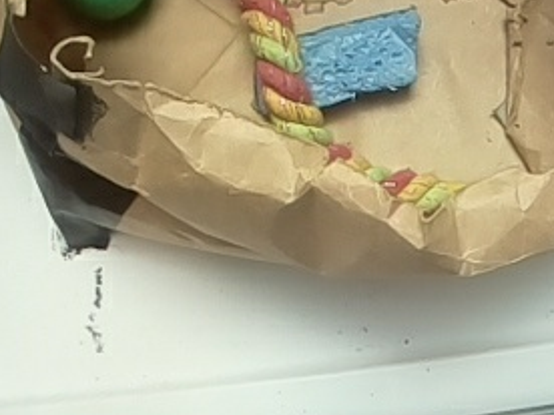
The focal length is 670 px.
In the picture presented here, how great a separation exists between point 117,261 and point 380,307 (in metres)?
0.11

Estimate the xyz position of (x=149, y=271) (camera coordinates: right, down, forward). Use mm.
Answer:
(-55, 27, 287)

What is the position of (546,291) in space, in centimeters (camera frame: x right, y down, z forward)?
(11.3, 3.5, 26.9)

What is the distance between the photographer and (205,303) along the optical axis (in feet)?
0.93

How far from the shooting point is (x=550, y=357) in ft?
0.86

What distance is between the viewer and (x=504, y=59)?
11.32 inches

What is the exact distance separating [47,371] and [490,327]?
0.19 meters

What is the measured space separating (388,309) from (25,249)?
15.9 cm

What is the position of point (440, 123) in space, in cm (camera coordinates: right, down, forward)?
(7.0, -3.7, 28.6)

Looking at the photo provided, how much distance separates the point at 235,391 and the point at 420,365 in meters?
0.08

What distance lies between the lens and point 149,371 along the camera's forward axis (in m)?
0.28

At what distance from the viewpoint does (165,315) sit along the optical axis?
283mm

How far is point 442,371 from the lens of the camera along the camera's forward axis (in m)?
0.27

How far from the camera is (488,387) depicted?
264 mm

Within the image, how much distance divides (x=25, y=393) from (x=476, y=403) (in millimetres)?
192

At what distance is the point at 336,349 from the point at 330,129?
0.09m

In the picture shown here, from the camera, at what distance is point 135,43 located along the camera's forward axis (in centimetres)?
30.0

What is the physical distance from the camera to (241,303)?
0.28m
